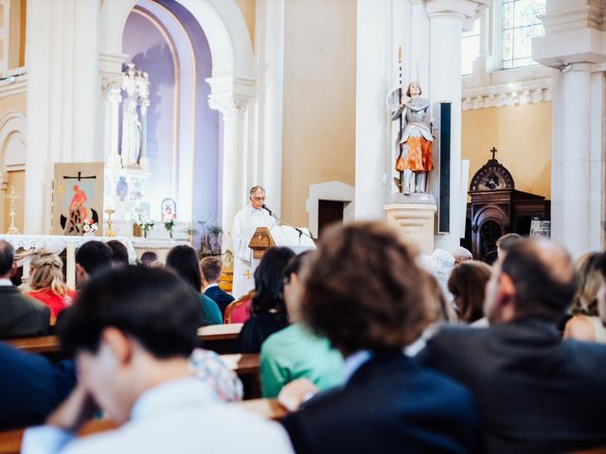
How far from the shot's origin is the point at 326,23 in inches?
587

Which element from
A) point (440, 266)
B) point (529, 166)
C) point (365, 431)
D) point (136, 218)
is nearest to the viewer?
point (365, 431)

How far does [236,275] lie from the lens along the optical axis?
10.1 m

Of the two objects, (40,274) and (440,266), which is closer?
(40,274)

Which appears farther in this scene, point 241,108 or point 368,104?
point 241,108

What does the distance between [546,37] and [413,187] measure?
2.34m

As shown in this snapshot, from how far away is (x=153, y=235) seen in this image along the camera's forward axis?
534 inches

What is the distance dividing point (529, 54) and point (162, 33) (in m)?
7.28

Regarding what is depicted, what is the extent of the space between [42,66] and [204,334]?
862 cm

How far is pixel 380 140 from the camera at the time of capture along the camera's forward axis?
10.7 m

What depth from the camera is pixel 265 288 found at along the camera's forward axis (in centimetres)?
363

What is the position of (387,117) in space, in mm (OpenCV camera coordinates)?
(1079, -1392, 10664)

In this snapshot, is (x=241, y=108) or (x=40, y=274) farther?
(x=241, y=108)

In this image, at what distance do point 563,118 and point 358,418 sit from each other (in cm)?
919

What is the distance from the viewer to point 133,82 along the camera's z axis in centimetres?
1380

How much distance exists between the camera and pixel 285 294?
3262mm

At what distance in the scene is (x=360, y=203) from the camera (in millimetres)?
10750

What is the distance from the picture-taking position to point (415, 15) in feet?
35.3

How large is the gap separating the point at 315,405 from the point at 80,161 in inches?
411

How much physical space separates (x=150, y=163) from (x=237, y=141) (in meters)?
1.83

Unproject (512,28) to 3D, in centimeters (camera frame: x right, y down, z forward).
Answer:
(433, -410, 1730)

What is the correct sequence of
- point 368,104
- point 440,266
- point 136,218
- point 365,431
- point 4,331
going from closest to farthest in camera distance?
point 365,431 → point 4,331 → point 440,266 → point 368,104 → point 136,218

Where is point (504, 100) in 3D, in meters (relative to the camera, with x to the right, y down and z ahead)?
(4.02, -2.53, 16.73)
